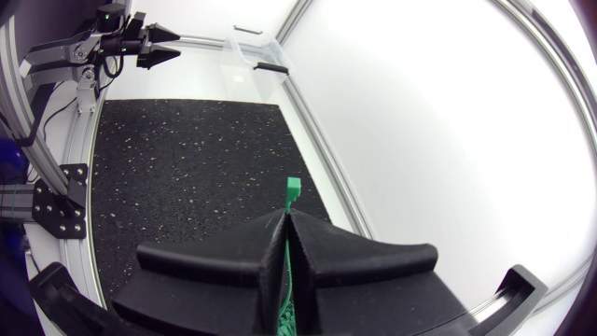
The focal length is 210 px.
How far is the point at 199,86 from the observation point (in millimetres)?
629

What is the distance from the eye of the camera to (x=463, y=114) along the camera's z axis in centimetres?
37.2

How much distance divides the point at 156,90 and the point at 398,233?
0.84 metres

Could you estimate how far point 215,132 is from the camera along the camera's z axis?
0.55 meters

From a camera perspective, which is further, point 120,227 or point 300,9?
point 300,9

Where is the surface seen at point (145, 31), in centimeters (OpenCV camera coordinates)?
(-34.2, -30.1, 35.1)

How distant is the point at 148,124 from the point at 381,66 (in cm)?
66.5

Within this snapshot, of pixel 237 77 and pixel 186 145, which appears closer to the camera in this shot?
pixel 186 145

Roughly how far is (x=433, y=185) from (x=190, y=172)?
596mm

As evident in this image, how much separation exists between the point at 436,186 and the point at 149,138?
72.2cm

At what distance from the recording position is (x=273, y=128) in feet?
2.20

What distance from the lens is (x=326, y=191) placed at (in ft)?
2.12

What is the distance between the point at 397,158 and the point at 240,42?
2.647 ft

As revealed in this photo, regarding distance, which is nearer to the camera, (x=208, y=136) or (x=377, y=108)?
(x=208, y=136)

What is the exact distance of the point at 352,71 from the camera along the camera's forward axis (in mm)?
635

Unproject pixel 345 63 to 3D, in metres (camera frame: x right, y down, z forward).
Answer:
(0.189, -0.316, 0.651)

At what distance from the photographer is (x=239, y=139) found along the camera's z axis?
0.57m

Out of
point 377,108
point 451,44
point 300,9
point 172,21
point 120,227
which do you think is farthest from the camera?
point 300,9

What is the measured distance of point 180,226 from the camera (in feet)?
1.22

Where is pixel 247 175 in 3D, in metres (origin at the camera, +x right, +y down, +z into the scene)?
(-0.106, 0.044, 0.526)

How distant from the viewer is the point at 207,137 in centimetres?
52.6

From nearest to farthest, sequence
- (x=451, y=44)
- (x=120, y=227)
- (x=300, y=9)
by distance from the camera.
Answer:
(x=120, y=227), (x=451, y=44), (x=300, y=9)

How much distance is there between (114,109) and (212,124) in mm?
294
